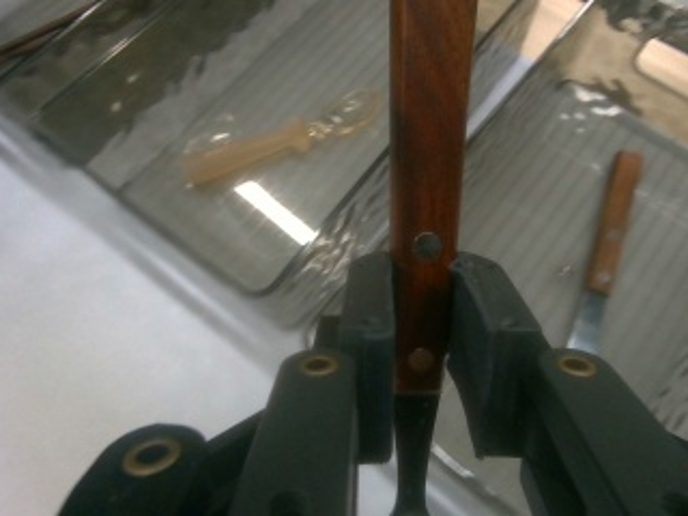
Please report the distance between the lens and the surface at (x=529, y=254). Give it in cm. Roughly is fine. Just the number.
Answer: 27
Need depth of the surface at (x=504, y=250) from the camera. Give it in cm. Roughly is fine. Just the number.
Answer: 27
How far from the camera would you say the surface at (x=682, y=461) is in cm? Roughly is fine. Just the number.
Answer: 5
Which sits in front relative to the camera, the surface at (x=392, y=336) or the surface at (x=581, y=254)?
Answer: surface at (x=392, y=336)
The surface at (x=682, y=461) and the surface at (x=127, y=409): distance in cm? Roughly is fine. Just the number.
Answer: 27
